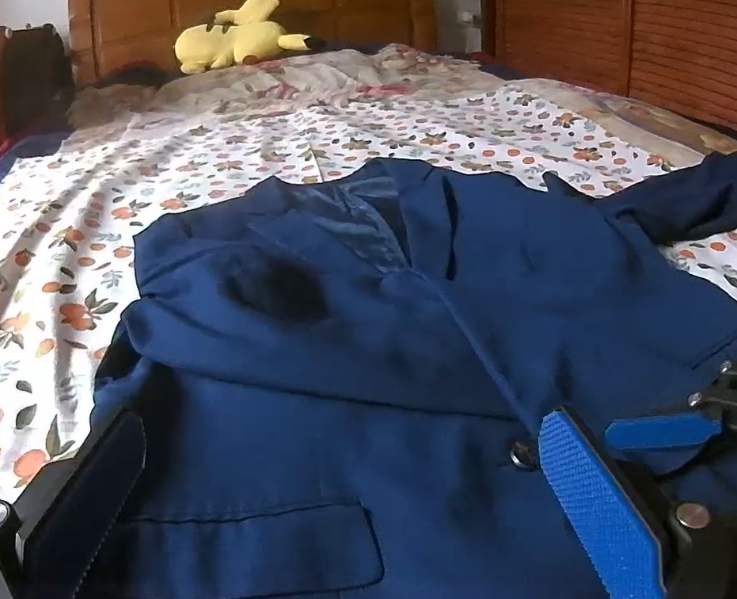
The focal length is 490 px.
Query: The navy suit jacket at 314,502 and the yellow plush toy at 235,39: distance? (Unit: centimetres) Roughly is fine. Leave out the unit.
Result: 166
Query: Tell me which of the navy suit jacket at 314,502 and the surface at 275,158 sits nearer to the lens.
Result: navy suit jacket at 314,502
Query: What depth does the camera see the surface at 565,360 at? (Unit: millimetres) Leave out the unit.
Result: 283
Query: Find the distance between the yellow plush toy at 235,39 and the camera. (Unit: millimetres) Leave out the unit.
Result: 1475
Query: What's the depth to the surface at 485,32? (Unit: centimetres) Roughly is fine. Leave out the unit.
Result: 159
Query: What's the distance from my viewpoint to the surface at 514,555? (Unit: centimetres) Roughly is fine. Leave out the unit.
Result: 18
